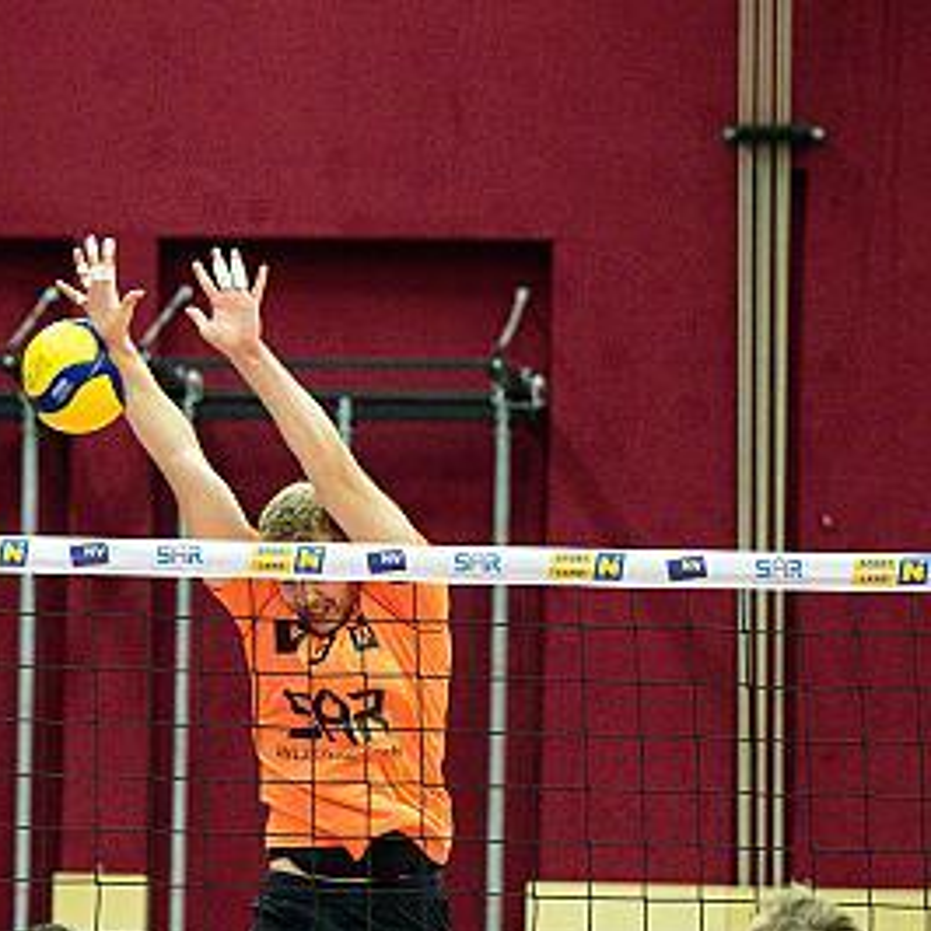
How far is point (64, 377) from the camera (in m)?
17.212
